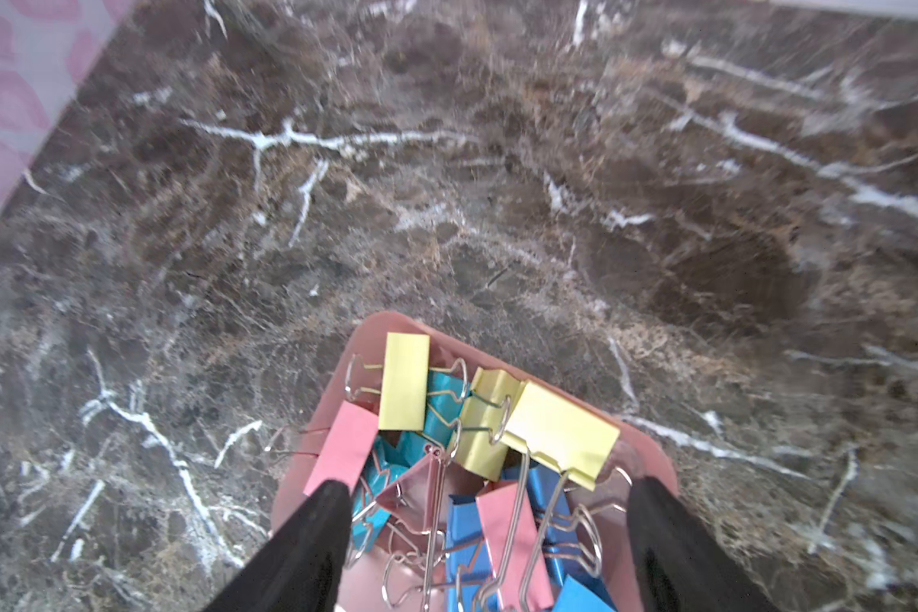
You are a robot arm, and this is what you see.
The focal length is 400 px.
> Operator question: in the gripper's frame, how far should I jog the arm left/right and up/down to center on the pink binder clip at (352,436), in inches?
It's 3.0 in to the left and 3.4 in down.
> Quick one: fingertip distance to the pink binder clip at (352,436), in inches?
Close to 6.0 in.
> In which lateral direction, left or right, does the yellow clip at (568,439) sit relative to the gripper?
I'm going with right.
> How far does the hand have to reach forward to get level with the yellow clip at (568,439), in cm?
Around 8.1 cm to go.
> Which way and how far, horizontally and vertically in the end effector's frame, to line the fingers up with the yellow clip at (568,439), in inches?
Aligning the claw with the yellow clip at (568,439) in the end effector's frame takes 1.6 in to the right and 2.7 in down.
